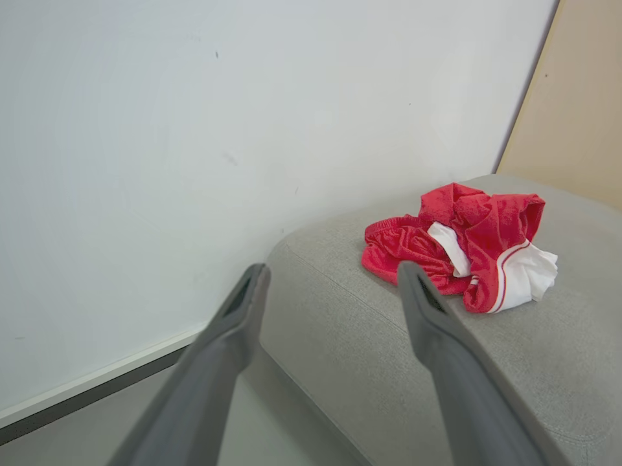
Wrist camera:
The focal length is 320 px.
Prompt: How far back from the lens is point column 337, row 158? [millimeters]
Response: roughly 775 millimeters

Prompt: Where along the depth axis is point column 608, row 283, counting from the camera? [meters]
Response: roughly 0.482 meters

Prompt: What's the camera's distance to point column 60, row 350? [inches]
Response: roughly 20.4 inches

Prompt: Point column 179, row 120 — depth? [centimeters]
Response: roughly 50.3 centimeters

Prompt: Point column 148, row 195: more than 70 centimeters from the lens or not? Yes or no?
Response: no

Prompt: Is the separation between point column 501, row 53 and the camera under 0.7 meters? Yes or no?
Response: no

